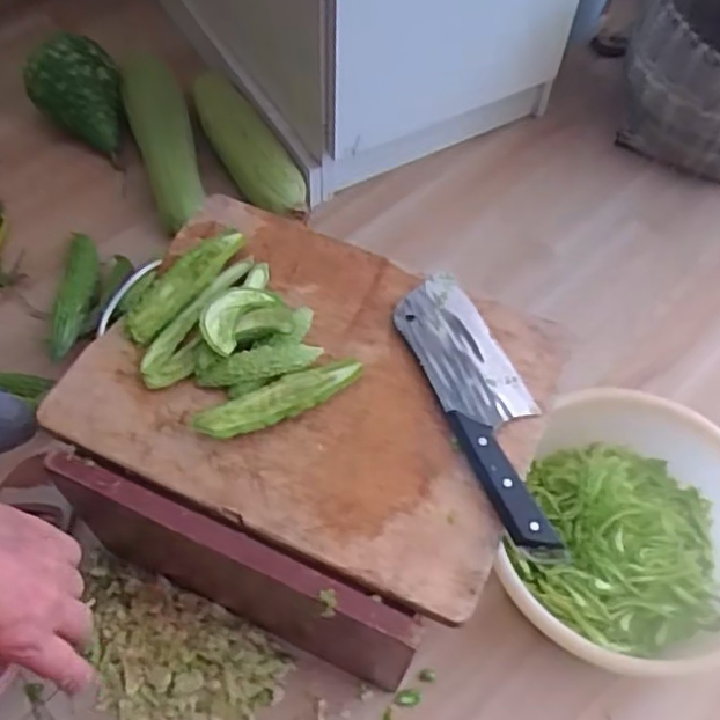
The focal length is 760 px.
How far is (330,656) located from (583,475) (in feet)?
1.067

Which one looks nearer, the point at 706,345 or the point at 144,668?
the point at 144,668

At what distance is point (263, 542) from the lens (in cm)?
59.3

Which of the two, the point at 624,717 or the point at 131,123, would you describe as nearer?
the point at 624,717

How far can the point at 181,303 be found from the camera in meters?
0.680

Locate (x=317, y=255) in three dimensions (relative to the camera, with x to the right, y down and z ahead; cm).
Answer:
(-4.0, -10.0, 72.5)

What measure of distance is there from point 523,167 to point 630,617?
664mm

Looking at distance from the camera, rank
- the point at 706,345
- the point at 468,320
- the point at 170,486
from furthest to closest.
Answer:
the point at 706,345 > the point at 468,320 > the point at 170,486

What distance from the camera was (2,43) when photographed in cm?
116.0

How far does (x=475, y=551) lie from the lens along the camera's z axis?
58.7 cm

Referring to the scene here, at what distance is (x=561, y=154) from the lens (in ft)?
3.785

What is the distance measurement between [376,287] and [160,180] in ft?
1.485

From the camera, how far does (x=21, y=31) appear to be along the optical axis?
1153 millimetres

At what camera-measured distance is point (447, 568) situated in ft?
1.898

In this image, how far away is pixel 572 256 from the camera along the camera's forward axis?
3.496ft

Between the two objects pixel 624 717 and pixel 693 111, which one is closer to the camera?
pixel 624 717

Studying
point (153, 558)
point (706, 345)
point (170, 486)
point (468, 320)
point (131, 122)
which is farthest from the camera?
point (131, 122)

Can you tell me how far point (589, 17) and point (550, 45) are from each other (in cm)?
20.5

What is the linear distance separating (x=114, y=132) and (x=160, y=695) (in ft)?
2.444

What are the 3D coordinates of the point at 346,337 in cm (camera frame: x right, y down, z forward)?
(-1.2, -2.0, 68.8)

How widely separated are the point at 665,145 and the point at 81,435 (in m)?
0.889

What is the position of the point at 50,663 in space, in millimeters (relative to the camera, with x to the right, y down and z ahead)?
(-169, 166, 413)

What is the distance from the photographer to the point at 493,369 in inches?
26.09
